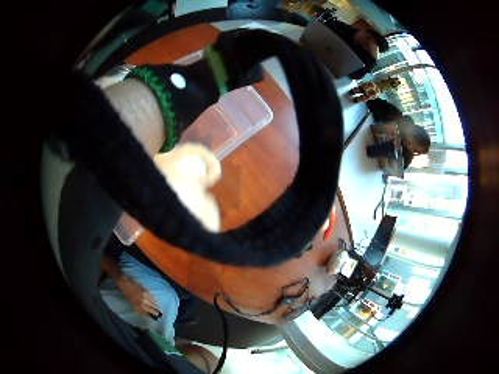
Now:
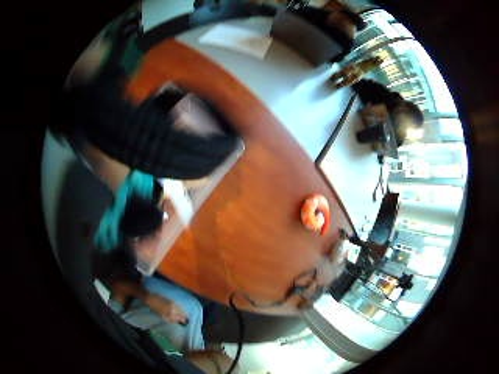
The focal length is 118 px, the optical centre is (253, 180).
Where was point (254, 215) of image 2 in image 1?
[261, 207]
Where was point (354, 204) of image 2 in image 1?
[357, 217]
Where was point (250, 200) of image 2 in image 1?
[259, 188]
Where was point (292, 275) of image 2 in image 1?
[285, 281]
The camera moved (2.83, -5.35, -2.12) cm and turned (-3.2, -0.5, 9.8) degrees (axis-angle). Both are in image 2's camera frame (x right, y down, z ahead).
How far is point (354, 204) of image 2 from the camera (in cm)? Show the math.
Same point in image 1: (357, 217)
Lens distortion: too large to triangulate
Depth by eye ≈ 46.4 cm
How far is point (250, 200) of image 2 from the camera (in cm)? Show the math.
Same point in image 1: (259, 188)
Lens distortion: small
Corrected for the turn = (259, 188) rotated by (3.2, 0.5, -9.8) degrees = (261, 180)
Parallax in y = 180 - 200 = -20 px
Pixels from centre = 180 - 180 = 0 px
Depth = (focal length · move down - pixels from centre · move ahead) / parallax = (118 · (-5.35) - 0 · (-2.12)) / (-20) = (-631.3 - 0) / (-20) = -631.3 / (-20) = 31.6 cm
